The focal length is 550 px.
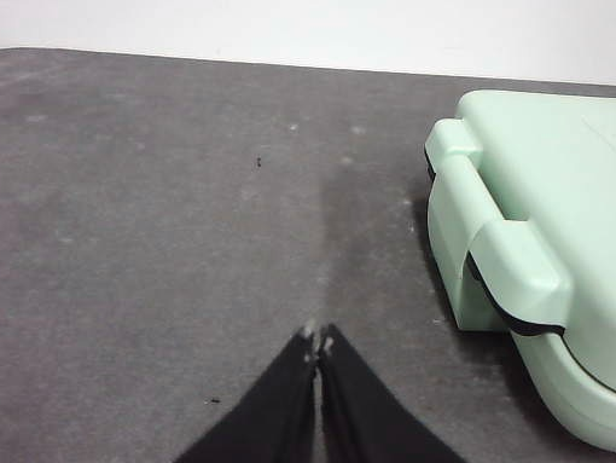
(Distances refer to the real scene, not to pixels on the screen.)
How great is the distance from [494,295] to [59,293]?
0.755ft

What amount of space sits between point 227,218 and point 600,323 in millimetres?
249

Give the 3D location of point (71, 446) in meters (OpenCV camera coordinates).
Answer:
(-0.098, 0.089, 0.235)

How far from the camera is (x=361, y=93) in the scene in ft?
2.02

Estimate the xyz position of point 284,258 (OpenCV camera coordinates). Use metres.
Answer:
(-0.015, 0.017, 0.351)

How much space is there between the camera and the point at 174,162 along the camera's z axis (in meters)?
0.45

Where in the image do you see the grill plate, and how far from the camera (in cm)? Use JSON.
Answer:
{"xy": [580, 248], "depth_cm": 22.7}

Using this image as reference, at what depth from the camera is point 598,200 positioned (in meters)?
0.26

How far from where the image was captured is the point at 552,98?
1.240ft

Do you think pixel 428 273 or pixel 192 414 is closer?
pixel 192 414

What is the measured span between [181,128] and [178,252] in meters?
0.19

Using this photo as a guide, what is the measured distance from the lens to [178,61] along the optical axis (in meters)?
0.67

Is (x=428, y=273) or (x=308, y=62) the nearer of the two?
(x=428, y=273)

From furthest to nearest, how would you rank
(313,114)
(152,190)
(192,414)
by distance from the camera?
(313,114)
(152,190)
(192,414)

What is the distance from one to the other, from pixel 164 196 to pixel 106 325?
0.440 ft

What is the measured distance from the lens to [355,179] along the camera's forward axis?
1.460 feet

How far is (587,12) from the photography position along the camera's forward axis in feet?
2.19

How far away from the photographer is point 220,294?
31.8 centimetres
